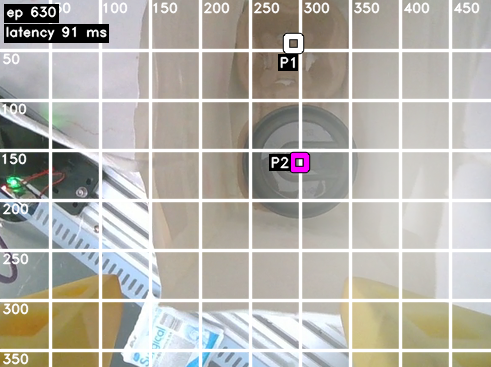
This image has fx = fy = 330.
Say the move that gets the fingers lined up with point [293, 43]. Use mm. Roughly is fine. right: 67 mm, up: 38 mm
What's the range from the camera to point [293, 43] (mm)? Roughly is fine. approximately 357 mm
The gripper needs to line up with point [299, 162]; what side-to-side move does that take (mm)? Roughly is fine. right: 51 mm
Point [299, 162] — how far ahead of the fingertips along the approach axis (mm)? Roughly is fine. approximately 155 mm
